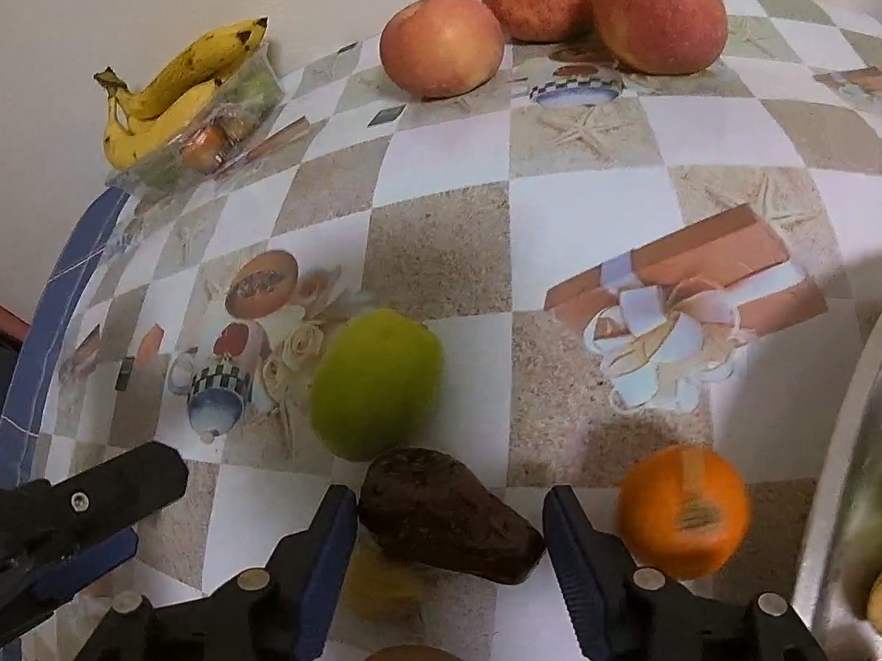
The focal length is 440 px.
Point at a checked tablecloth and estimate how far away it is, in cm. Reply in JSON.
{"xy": [585, 178], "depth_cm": 15.8}
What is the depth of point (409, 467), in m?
0.122
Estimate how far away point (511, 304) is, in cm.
15.5
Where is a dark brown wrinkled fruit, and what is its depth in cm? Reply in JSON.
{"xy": [449, 526], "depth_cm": 11.2}
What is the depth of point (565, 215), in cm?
15.6
